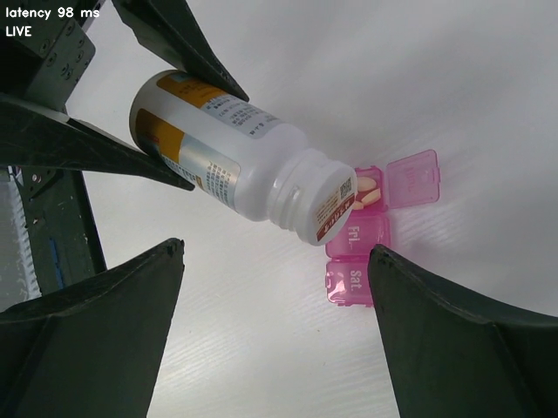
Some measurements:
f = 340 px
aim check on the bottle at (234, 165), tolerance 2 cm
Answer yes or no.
no
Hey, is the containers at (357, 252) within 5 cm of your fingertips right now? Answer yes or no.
no
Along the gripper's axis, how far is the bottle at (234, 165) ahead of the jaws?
Ignoring sideways offset, the bottle at (234, 165) is ahead of the fingertips along the tool axis by 2.5 cm.
